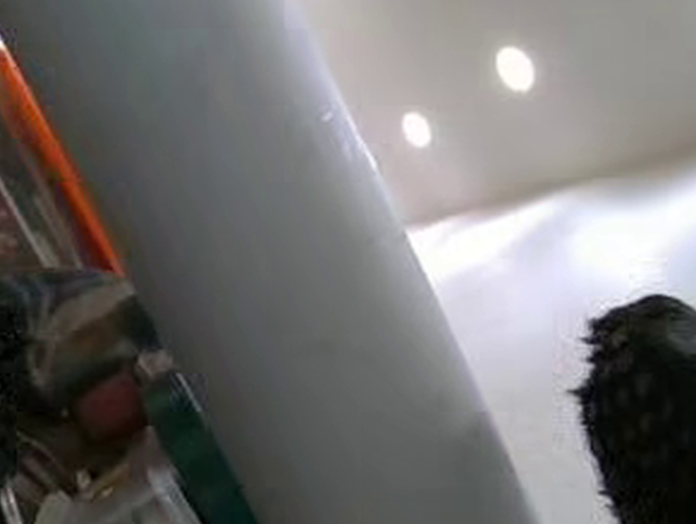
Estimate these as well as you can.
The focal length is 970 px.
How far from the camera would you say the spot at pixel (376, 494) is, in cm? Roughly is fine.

9

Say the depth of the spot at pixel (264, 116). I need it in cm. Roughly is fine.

8

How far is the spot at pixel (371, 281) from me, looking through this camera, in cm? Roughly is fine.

9

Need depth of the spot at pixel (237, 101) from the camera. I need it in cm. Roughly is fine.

8

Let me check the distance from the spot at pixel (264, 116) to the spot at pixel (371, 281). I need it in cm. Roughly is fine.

2

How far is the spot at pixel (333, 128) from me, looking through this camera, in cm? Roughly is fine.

9

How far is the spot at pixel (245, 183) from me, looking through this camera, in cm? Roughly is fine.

8

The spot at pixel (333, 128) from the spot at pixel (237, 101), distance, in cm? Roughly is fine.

1

